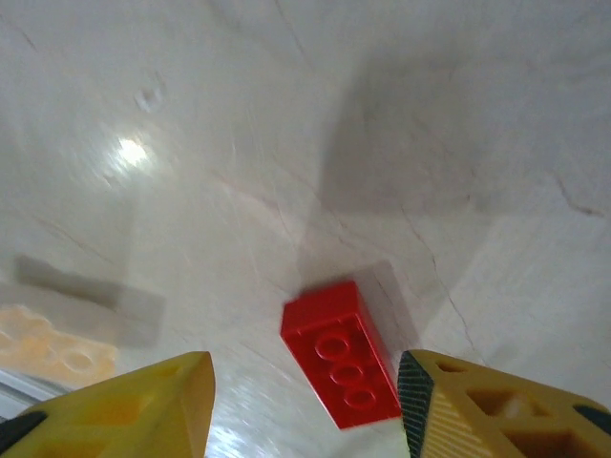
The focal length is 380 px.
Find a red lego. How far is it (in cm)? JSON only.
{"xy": [341, 367], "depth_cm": 15.3}
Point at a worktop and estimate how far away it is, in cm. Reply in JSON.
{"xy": [286, 143], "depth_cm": 12.9}
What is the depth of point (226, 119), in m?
0.126
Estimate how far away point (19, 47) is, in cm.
11.8
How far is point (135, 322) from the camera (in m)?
0.172
